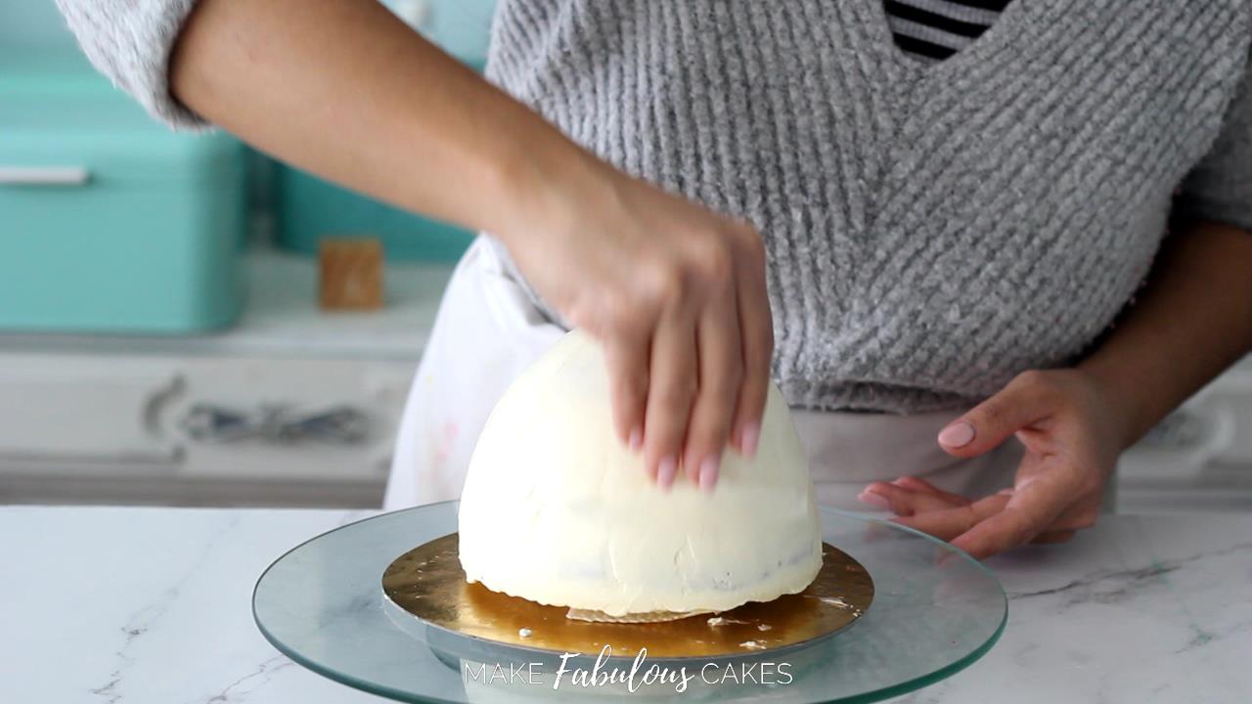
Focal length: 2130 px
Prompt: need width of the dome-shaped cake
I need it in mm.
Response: 151 mm.

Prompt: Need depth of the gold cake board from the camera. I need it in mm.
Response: 855 mm.

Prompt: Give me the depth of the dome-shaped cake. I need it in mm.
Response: 885 mm.

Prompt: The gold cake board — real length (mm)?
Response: 195 mm.

